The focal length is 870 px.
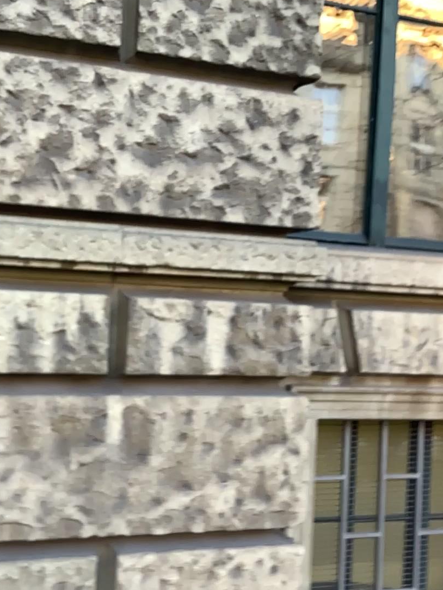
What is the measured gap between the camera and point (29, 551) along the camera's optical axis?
2.69m

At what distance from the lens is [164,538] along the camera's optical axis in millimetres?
2813

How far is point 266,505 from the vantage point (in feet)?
9.56

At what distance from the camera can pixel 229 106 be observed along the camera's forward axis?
287 cm

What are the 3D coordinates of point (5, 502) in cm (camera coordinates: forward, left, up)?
(268, 65, -63)

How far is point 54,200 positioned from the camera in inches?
106

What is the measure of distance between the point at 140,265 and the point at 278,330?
1.78ft

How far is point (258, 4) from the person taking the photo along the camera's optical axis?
2.90 m

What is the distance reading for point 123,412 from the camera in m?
2.76

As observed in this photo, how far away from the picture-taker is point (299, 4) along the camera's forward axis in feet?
9.68

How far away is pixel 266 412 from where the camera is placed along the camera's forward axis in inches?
114

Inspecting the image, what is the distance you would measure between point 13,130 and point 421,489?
7.34 feet

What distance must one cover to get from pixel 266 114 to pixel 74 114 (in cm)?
64

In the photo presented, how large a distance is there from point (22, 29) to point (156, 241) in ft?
2.46

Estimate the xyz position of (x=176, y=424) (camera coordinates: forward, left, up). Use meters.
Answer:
(2.81, 0.14, -0.42)

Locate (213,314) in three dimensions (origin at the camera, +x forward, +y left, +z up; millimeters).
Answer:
(2865, 25, -64)
